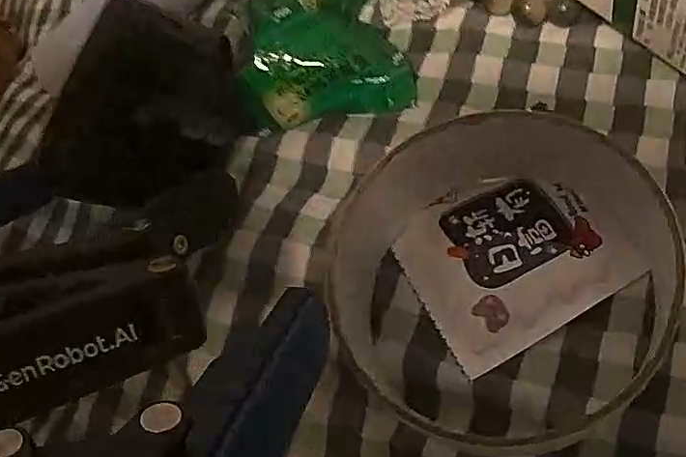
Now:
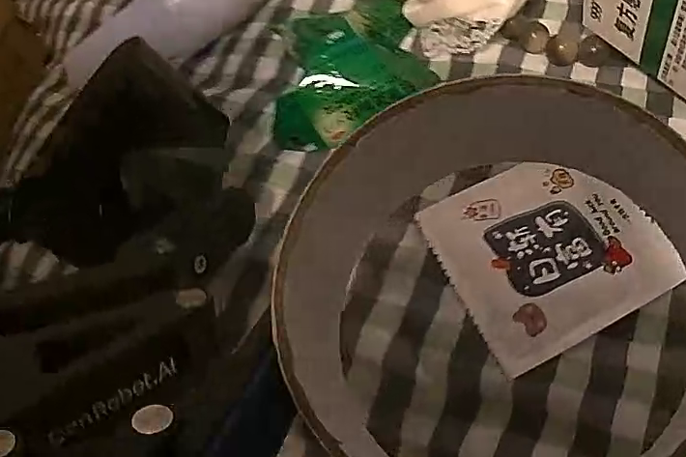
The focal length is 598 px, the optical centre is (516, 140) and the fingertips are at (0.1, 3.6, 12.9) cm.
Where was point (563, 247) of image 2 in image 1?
[525, 231]
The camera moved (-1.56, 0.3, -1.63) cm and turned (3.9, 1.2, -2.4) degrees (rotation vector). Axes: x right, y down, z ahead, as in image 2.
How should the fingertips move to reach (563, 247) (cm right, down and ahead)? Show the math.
Match in image 1: (525, 231)
Lens distortion: small
With the camera's turn undone = (525, 231) rotated by (-3.9, -1.2, 2.4) degrees = (508, 273)
Shift in x = 508 - 563 = -55 px
Pixels from centre = 508 - 516 = -8 px
Depth = (focal length · move right - pixels from centre · move ahead) / shift = (598 · (-1.56) - (-8) · (-1.63)) / (-55) = (-932.88 - 13.04) / (-55) = -945.92 / (-55) = 17.2 cm
Right of the camera = (x - centre x) · depth / focal length = (563 - 516) · 17.2 / 598 = 1.4 cm
Down from the camera = (y - centre y) · depth / focal length = (247 - 140) · 17.2 / 598 = 3.1 cm
Offset = (right, down, depth) - fingertips = (1.4, 3.1, 17.2) - (0.1, 3.6, 12.9) = (1.3, -0.5, 4.3) cm
Between the fingers? no
